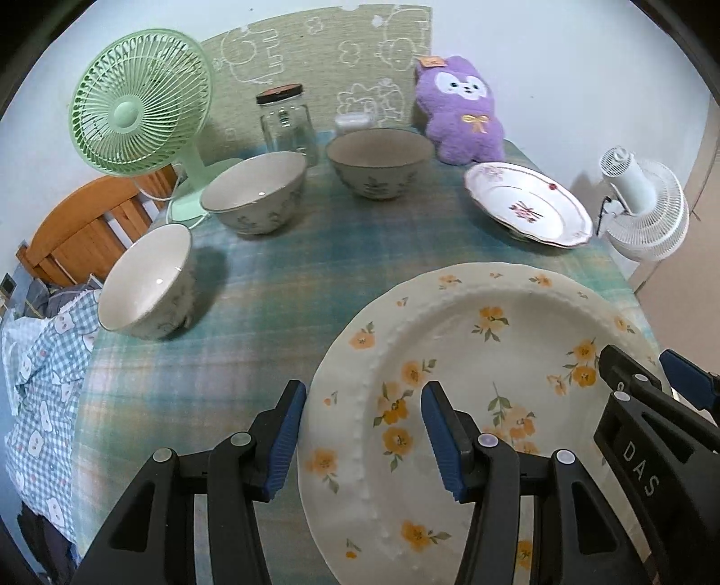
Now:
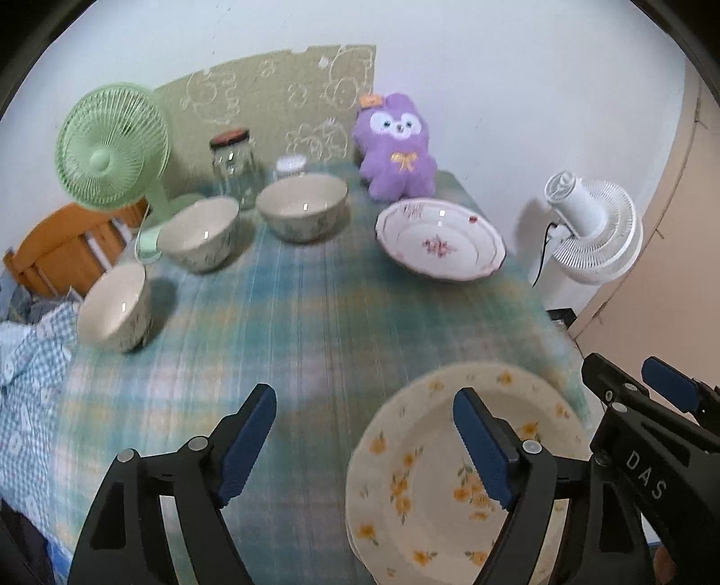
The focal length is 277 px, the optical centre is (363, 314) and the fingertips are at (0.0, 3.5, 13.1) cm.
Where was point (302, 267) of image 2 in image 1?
[386, 229]
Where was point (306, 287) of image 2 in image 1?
[397, 250]
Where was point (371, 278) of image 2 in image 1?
[469, 241]
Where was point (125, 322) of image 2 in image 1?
[164, 299]
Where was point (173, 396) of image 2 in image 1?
[235, 386]
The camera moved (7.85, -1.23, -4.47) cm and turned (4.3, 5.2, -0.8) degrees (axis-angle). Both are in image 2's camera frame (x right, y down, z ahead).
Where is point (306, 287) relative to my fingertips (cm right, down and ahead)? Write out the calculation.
Same point in image 1: (397, 250)
Lens distortion: small
Without the rotation = (397, 250) rotated by (-4.3, -5.2, 0.8) degrees = (372, 272)
Disparity in x = 372 - 306 = 66 px
Pixels from centre = 372 - 363 = 9 px
Depth = (focal length * move right - pixels from centre * move ahead) / disparity = (277 * 7.85 - 9 * (-4.47)) / 66 = (2174.45 - (-40.23)) / 66 = 2214.68 / 66 = 33.6 cm
Right of the camera = (x - centre x) * depth / focal length = (306 - 363) * 33.6 / 277 = -6.9 cm
Down from the camera = (y - centre y) * depth / focal length = (287 - 314) * 33.6 / 277 = -3.3 cm
From the fingertips = (right, down, depth) - fingertips = (-6.9, -3.3, 33.6) - (0.0, 3.5, 13.1) = (-6.9, -6.8, 20.5) cm
Between the fingers? no
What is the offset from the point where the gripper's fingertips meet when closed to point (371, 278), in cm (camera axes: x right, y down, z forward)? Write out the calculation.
Same point in image 1: (469, 241)
Lens distortion: too large to triangulate
Depth by eye ≈ 33.5 cm
Right of the camera = (x - centre x) * depth / focal length = (371 - 363) * 33.5 / 277 = 1.0 cm
Down from the camera = (y - centre y) * depth / focal length = (278 - 314) * 33.5 / 277 = -4.4 cm
From the fingertips = (right, down, depth) - fingertips = (1.0, -4.4, 33.5) - (0.0, 3.5, 13.1) = (1.0, -7.9, 20.4) cm
Between the fingers? no
